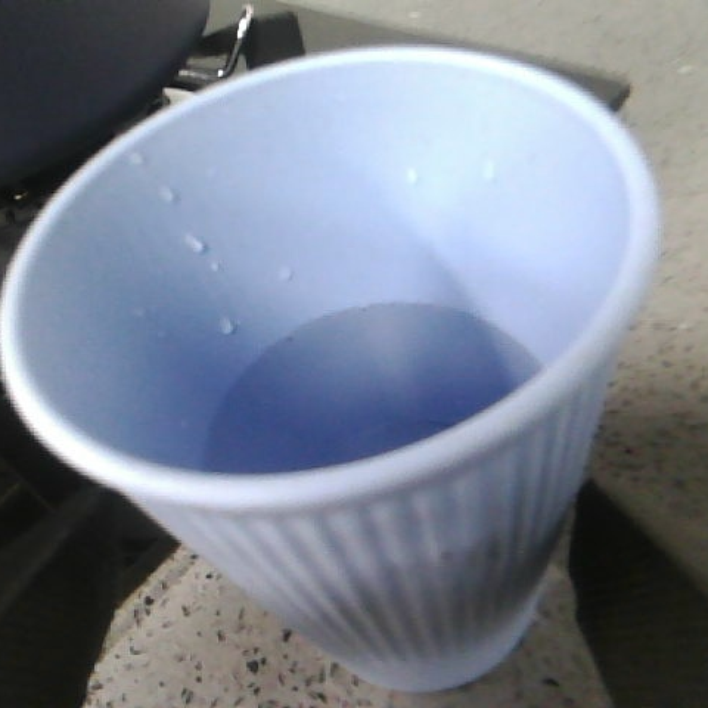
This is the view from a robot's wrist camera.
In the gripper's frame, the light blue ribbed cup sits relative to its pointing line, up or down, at 5.2 cm up.
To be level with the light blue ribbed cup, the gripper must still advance 3.1 cm.
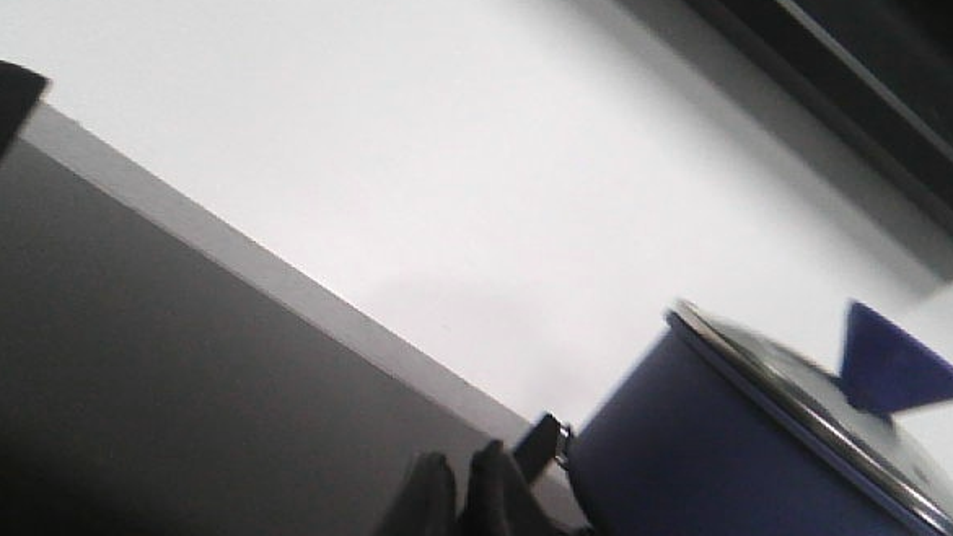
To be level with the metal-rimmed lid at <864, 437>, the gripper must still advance 14.3 cm.
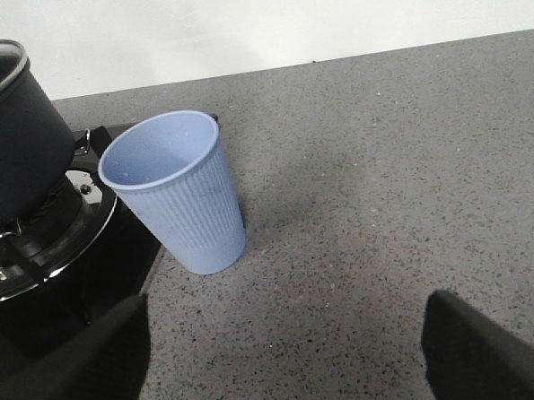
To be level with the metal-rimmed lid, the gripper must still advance 27.7 cm.
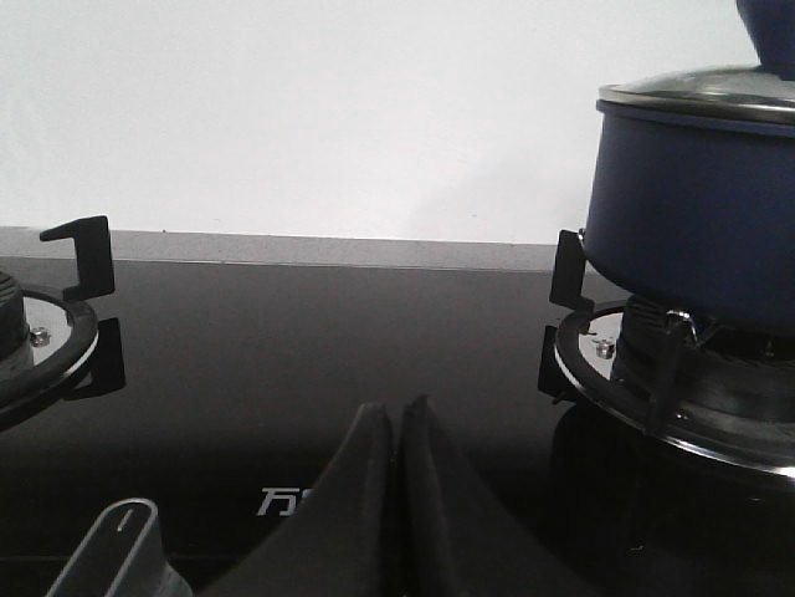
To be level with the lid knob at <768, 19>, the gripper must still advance 19.5 cm.
